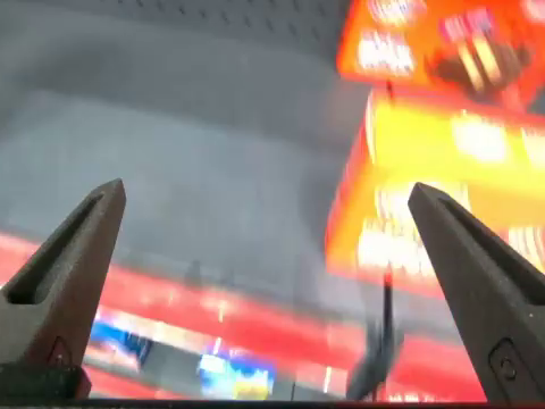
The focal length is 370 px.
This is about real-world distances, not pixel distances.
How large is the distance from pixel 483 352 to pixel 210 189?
21.7cm

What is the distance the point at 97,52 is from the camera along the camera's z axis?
1.236ft

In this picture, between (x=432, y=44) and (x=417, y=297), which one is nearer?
(x=417, y=297)

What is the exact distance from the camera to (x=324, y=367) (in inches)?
9.25

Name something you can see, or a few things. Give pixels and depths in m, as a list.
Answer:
- orange box (472, 194): 0.186 m

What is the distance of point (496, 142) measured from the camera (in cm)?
19.0

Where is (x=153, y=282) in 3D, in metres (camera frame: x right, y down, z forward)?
(-0.076, 0.049, 0.230)

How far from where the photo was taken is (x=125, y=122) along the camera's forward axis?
12.46 inches

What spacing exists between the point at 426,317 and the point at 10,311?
22.1 cm

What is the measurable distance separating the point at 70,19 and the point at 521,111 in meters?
0.500

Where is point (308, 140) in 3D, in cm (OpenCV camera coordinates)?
(3.0, -5.6, 32.6)

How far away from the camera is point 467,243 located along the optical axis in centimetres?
9.9

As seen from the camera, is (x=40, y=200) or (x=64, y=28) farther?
(x=64, y=28)

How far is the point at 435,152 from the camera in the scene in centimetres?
18.2

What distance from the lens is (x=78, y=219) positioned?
97 millimetres

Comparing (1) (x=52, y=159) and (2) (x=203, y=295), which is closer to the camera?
(2) (x=203, y=295)

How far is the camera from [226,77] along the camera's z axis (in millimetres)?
371

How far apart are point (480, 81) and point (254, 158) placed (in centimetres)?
24.7
